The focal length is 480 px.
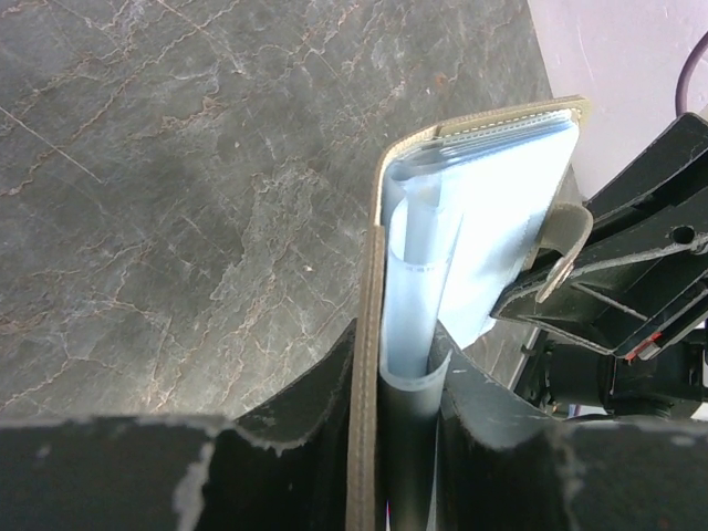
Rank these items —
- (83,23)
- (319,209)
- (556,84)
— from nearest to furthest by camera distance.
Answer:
(83,23) < (319,209) < (556,84)

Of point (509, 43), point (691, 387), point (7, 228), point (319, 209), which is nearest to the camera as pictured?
point (7, 228)

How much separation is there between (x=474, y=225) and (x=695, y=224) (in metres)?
0.10

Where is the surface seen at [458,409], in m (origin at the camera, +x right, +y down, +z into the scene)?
(0.017, 0.024, 0.077)

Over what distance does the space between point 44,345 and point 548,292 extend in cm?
18.6

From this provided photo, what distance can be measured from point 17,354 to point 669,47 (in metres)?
0.65

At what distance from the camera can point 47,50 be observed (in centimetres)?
18.8

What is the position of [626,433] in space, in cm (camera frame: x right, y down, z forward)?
(1.9, 1.2, 3.1)

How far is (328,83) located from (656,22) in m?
0.45

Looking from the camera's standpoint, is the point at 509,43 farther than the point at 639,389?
Yes

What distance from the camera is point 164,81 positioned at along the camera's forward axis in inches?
8.63

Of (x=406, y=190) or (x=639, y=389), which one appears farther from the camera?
(x=639, y=389)

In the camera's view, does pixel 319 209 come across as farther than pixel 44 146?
Yes

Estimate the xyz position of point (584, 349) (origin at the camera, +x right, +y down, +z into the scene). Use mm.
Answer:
(232, 84, 458)

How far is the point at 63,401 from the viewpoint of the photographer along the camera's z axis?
0.18m

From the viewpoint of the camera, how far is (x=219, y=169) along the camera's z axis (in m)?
0.24

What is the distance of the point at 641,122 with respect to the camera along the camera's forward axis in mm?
575

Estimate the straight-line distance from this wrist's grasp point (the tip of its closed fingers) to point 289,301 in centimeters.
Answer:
12.2

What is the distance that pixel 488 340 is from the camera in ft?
1.38

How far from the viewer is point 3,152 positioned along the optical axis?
0.18 metres

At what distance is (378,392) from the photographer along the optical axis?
0.09 m

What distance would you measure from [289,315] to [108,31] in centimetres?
14.9

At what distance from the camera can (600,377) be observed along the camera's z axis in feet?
1.42

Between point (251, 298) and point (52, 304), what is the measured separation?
84 millimetres

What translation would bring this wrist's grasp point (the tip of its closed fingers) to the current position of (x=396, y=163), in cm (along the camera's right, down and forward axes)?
(-0.4, -4.2, -3.9)

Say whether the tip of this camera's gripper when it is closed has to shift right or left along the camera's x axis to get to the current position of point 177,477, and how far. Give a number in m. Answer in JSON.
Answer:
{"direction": "left", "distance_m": 0.025}

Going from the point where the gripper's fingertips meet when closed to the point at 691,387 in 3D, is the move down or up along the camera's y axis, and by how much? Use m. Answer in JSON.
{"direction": "down", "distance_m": 0.083}
